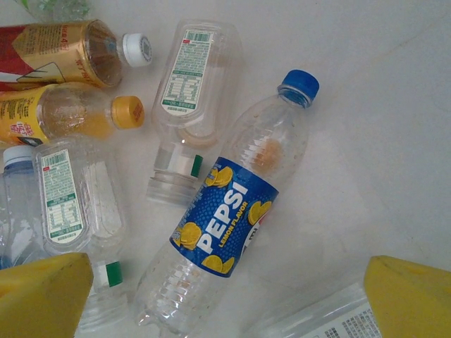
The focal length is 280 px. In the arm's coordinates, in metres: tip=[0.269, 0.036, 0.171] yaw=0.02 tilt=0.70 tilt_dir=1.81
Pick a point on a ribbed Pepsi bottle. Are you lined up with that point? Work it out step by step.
Ribbed Pepsi bottle: at (225, 225)
Spot straight below the gripper: (259, 244)
Gap right in the image ~ -0.019 m
Gap up in the image ~ 0.015 m
Image right, in the arm's axes = (cos(yaw), sin(yaw)) = (cos(0.02), sin(0.02)) = (1.000, 0.020)
Image up, in the arm's axes = (-sin(yaw), cos(yaw)) = (-0.020, 1.000)
Move = gap right * image right + gap up * image up = -0.019 * (1.000, 0.020) + 0.015 * (-0.020, 1.000) = (-0.019, 0.015) m
New position = tip + move = (0.269, 0.036) + (-0.019, 0.015) = (0.250, 0.051) m
Distance to move = sqrt((-0.019)**2 + 0.015**2) = 0.024 m
Lined up (within 0.02 m)? 0.024 >= 0.02, so no
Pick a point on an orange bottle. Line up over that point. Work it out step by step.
Orange bottle: at (63, 116)
Spot straight below the gripper: (259, 244)
Gap right in the image ~ -0.166 m
Gap up in the image ~ 0.108 m
Image right, in the arm's axes = (cos(yaw), sin(yaw)) = (cos(0.02), sin(0.02)) = (1.000, 0.020)
Image up, in the arm's axes = (-sin(yaw), cos(yaw)) = (-0.020, 1.000)
Move = gap right * image right + gap up * image up = -0.166 * (1.000, 0.020) + 0.108 * (-0.020, 1.000) = (-0.168, 0.105) m
New position = tip + move = (0.269, 0.036) + (-0.168, 0.105) = (0.101, 0.141) m
Distance to move = sqrt((-0.168)**2 + 0.105**2) = 0.198 m
Lined up already (within 0.02 m)? 0.198 >= 0.02, so no
